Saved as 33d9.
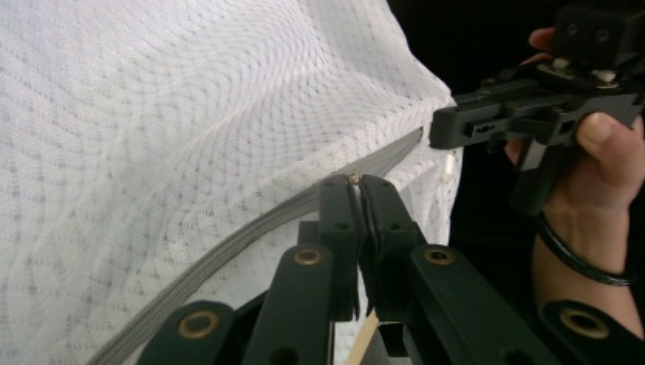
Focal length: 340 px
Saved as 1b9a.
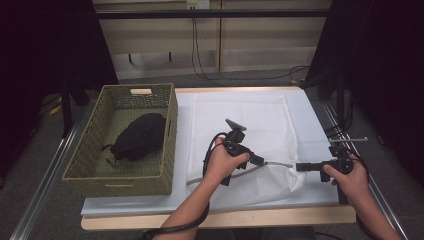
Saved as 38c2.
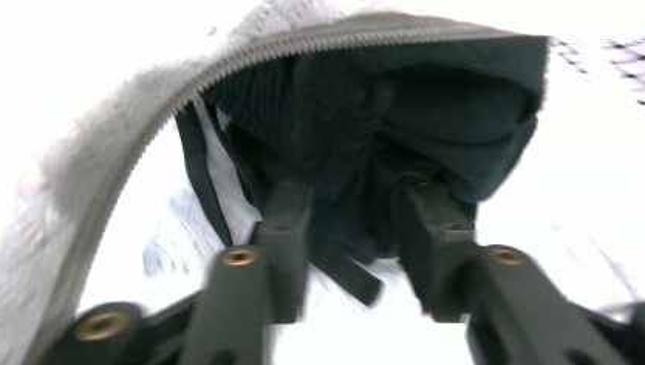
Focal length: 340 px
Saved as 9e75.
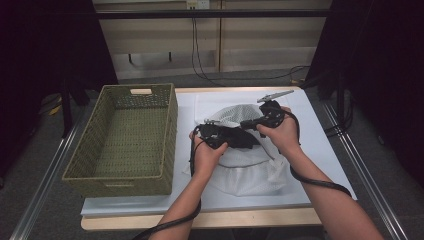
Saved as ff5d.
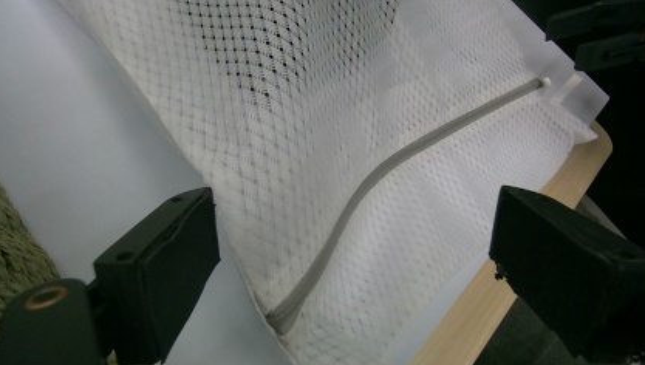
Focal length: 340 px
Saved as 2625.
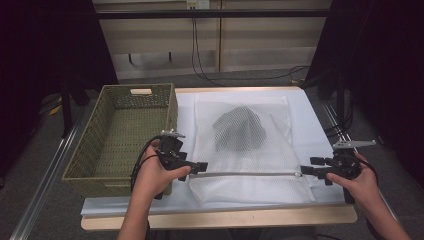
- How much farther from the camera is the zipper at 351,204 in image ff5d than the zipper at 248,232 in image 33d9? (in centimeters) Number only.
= 11.9
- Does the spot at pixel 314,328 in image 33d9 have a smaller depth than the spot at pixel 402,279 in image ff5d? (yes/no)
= yes
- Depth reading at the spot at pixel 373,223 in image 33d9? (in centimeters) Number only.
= 8.6
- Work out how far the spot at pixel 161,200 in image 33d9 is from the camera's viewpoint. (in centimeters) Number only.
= 10.6
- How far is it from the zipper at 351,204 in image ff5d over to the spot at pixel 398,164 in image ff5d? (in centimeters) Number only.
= 5.7
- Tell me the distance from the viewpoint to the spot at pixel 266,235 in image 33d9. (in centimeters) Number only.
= 12.3
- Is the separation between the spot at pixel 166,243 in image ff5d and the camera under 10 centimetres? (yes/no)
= yes
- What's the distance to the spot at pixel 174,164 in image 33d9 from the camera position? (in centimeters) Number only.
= 11.6
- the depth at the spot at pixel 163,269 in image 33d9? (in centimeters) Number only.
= 9.6
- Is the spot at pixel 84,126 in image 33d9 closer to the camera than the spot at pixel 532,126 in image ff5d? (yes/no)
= yes
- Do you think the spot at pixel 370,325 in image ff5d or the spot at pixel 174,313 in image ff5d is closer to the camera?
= spot at pixel 174,313 in image ff5d
